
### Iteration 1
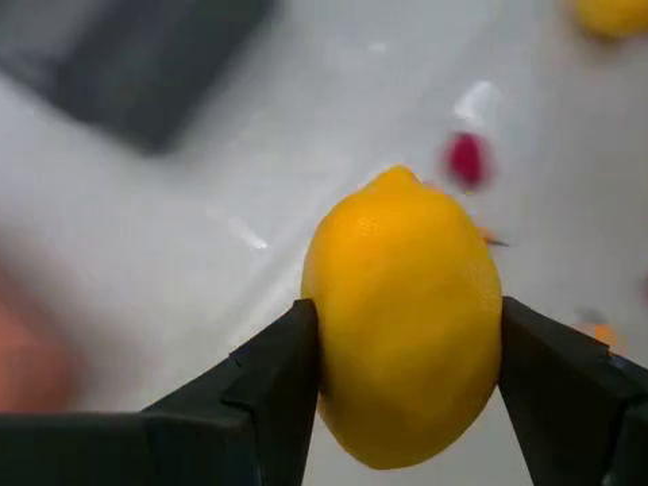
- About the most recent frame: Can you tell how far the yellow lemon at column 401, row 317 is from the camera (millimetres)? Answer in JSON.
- {"value_mm": 90}

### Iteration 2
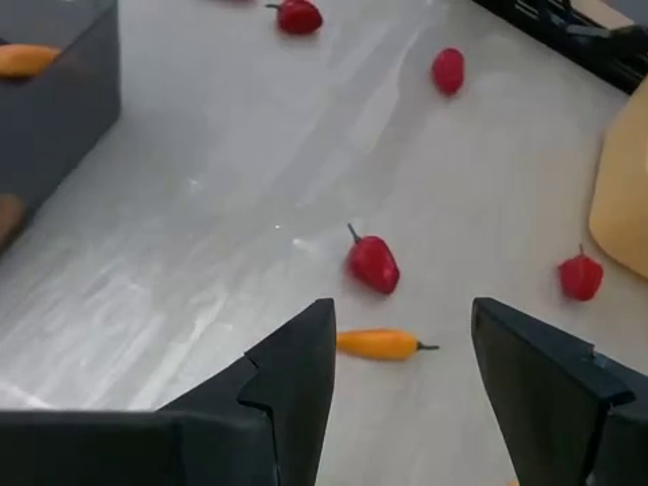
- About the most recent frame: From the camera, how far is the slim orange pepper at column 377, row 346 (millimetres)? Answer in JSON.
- {"value_mm": 258}

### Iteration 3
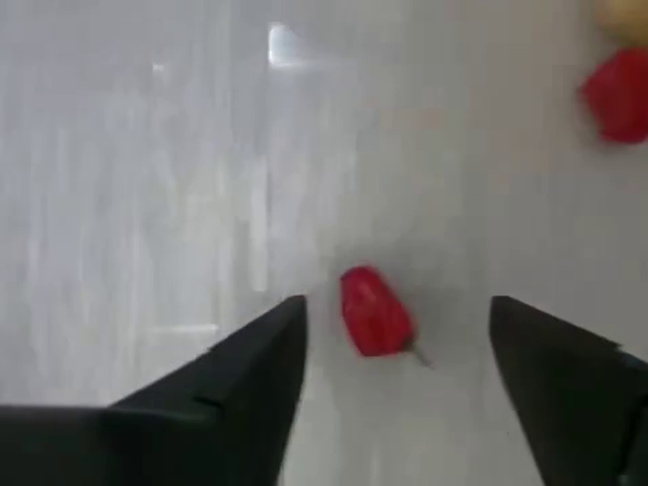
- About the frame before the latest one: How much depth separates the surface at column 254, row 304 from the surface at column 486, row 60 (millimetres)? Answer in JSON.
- {"value_mm": 172}
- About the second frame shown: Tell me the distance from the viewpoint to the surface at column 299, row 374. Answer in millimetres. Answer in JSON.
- {"value_mm": 72}

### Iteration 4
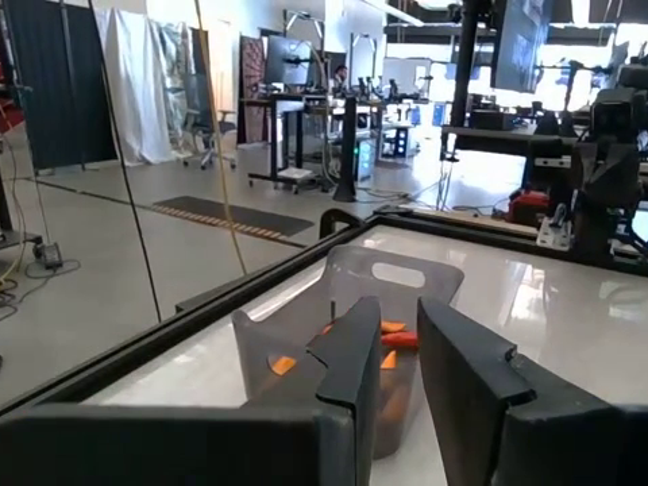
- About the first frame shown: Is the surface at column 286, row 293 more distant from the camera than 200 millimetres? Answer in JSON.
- {"value": true}
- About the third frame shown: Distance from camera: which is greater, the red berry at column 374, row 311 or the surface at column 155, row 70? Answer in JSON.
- {"value": "surface at column 155, row 70"}
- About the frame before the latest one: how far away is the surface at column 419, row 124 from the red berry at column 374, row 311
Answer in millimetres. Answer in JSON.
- {"value_mm": 81}
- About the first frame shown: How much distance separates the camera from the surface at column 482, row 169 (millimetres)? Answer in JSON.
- {"value_mm": 315}
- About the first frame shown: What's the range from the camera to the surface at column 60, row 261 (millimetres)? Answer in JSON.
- {"value_mm": 341}
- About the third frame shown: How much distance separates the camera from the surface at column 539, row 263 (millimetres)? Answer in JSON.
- {"value_mm": 173}
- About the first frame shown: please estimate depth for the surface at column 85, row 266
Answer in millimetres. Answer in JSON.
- {"value_mm": 338}
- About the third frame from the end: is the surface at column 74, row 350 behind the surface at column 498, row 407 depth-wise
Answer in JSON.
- {"value": true}
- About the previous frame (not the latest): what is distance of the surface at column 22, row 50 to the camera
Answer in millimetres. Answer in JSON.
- {"value_mm": 201}
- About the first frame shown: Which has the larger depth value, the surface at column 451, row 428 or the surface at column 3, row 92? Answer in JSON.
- {"value": "surface at column 3, row 92"}
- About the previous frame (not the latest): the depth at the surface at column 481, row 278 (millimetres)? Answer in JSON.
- {"value_mm": 175}
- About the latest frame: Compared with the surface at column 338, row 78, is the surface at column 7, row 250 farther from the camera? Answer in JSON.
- {"value": false}
